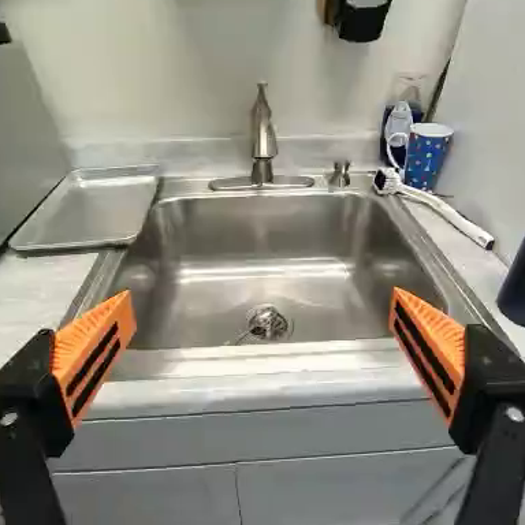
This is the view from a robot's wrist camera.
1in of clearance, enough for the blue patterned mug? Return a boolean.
false
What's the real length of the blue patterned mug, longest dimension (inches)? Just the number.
5.6
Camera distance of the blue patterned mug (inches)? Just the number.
27.0
